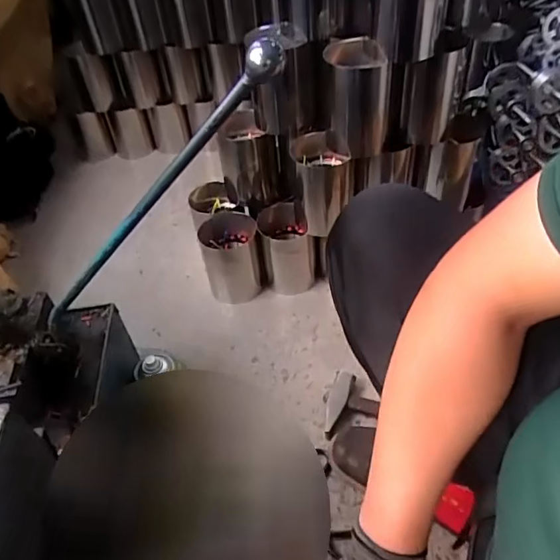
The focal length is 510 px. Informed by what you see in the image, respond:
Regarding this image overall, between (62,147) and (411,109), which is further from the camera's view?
(62,147)

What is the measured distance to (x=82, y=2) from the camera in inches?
49.45

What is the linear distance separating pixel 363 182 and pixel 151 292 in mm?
544

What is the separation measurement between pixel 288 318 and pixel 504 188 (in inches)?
20.19

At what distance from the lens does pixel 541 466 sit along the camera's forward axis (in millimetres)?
320

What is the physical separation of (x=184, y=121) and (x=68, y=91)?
0.325 m

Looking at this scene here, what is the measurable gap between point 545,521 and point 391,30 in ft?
2.400

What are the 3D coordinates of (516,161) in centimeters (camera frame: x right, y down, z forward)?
(48.8, -24.4, 105.2)

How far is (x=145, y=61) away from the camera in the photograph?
136.2 cm

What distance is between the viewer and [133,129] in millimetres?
1502

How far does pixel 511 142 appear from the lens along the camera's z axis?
40.62 inches

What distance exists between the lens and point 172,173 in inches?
17.19

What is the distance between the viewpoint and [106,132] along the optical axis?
149.1 cm

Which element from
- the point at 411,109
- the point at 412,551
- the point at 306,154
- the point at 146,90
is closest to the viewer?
the point at 412,551

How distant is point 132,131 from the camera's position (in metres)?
1.507

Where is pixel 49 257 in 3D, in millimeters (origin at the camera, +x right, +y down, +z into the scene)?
(-625, -60, 1382)

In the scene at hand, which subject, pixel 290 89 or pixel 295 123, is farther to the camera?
pixel 295 123

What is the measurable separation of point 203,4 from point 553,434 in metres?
1.265

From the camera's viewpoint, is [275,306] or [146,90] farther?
[146,90]

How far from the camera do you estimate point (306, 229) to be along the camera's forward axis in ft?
3.719

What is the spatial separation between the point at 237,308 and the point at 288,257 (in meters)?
0.164

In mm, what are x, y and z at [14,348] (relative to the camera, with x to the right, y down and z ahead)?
(-314, 80, 603)

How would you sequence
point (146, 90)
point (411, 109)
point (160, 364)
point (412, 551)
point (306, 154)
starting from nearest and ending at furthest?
point (412, 551) → point (160, 364) → point (411, 109) → point (306, 154) → point (146, 90)
